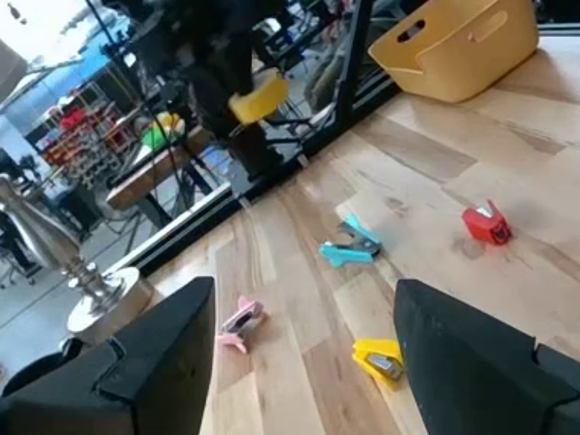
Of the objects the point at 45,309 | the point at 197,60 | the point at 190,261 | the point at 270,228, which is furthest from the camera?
the point at 45,309

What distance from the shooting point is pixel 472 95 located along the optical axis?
616 mm

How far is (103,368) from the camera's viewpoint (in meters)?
0.066

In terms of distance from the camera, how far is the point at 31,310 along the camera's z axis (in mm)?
3648

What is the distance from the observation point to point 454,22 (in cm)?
74.6

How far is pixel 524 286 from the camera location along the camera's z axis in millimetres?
318

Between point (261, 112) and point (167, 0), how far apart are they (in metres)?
0.149

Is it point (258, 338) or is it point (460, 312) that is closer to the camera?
point (460, 312)

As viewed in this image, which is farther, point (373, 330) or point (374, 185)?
point (374, 185)

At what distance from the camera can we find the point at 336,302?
41.9 centimetres

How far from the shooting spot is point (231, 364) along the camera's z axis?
44.1 cm

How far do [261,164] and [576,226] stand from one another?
0.495 meters

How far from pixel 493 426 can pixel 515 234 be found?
1.087 feet

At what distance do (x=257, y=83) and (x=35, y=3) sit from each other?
3.929 m

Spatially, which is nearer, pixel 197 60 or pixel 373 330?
pixel 373 330

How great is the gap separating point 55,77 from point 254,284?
3.828 metres

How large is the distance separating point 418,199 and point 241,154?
334 mm

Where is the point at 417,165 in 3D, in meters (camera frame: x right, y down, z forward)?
(0.141, -0.058, 0.556)

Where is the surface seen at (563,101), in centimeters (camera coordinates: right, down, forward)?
(26.4, -11.2, 48.9)

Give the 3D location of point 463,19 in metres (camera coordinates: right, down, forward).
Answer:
(0.249, -0.286, 0.725)

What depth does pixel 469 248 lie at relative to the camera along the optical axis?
0.388m

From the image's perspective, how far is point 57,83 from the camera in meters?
3.745

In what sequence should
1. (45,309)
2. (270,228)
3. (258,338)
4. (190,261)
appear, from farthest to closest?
(45,309) > (190,261) > (270,228) > (258,338)
